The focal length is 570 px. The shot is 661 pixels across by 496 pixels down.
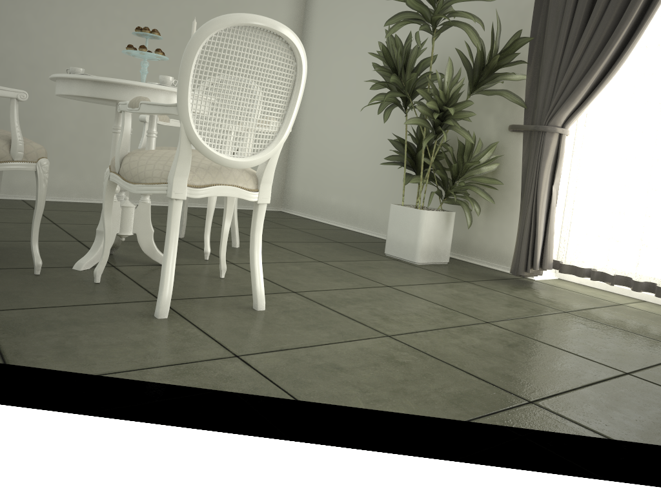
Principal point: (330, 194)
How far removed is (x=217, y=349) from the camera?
5.65 feet

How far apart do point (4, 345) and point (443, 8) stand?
9.57 ft

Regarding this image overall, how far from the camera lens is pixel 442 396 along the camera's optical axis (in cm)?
157

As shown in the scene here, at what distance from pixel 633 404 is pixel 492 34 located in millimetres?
2411

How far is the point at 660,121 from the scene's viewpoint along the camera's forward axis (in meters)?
3.03

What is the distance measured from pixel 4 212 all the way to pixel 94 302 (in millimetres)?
2204

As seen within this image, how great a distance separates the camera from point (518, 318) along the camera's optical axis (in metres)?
2.57

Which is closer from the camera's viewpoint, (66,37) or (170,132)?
(66,37)

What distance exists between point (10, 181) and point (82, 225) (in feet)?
4.08

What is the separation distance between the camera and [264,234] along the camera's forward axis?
417 cm

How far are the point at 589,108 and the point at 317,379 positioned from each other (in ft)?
8.33

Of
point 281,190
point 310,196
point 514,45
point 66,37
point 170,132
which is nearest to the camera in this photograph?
point 514,45

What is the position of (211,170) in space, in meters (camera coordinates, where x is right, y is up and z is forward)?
(-0.43, 0.09, 2.05)

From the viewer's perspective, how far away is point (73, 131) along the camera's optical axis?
468 cm

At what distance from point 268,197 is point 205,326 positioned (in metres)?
0.54

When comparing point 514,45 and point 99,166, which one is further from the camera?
point 99,166

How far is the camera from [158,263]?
2.81 m

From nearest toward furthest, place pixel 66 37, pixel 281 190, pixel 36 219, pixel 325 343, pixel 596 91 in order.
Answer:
pixel 325 343, pixel 36 219, pixel 596 91, pixel 66 37, pixel 281 190

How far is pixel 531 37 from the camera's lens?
337cm

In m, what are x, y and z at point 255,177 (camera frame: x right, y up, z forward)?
(-0.28, 0.06, 2.16)

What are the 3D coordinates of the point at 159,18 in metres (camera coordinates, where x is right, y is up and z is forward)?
(-1.49, 1.54, 4.99)

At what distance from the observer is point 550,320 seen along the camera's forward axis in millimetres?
2591

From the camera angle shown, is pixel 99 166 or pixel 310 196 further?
pixel 310 196
